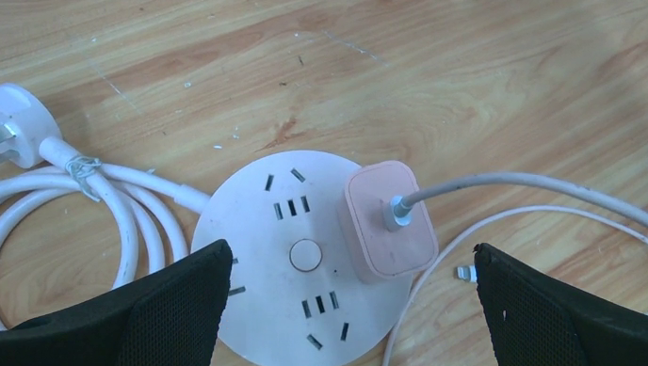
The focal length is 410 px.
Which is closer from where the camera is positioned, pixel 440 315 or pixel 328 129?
pixel 440 315

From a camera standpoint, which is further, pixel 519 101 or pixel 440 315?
pixel 519 101

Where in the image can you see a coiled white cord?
(126, 230)

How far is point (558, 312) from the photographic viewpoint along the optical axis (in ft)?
0.276

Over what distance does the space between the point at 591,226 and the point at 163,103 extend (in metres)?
0.254

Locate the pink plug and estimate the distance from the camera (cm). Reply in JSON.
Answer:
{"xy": [388, 220], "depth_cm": 13.7}

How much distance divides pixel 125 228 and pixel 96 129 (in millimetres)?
62

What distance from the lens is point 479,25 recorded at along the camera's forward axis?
25.9 centimetres

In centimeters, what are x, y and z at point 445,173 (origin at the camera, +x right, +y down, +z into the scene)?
(6.9, -0.5, 22.9)

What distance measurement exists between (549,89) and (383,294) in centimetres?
17.5

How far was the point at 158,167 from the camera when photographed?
218 millimetres

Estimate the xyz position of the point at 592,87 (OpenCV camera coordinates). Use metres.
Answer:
(0.175, -0.063, 0.253)

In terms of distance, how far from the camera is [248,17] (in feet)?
0.810

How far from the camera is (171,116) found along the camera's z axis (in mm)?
226

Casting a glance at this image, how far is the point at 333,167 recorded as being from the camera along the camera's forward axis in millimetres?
194

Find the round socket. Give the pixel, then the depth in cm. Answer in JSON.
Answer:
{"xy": [299, 255], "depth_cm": 18.1}

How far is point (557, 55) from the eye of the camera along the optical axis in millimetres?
258

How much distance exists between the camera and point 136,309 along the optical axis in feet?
0.295

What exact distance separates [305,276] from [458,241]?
88mm
